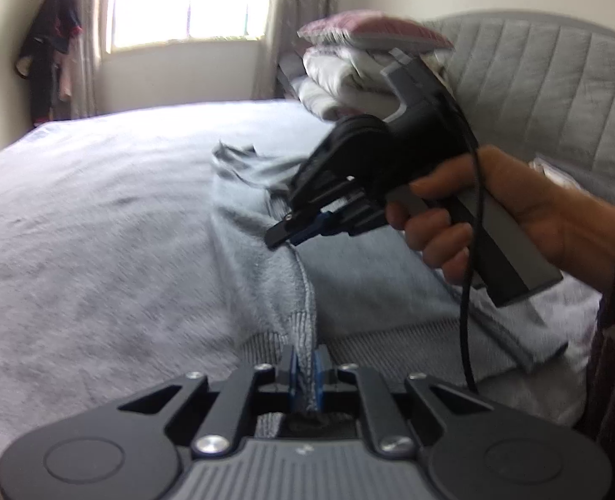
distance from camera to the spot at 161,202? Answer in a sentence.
In camera coordinates, the spot at 161,202 has a depth of 38.9 centimeters.

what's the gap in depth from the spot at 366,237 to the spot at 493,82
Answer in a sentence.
From the viewpoint, the spot at 493,82 is farther than the spot at 366,237 by approximately 61.4 centimeters.

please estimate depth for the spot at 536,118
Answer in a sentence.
Along the camera's viewing axis, the spot at 536,118 is 78.9 centimeters out.

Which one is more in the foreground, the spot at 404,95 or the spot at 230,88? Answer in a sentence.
Depth-wise, of the spot at 404,95 and the spot at 230,88, the nearer is the spot at 404,95.

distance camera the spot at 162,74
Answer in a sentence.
The range from the camera to the spot at 162,74 is 211.8 centimeters.

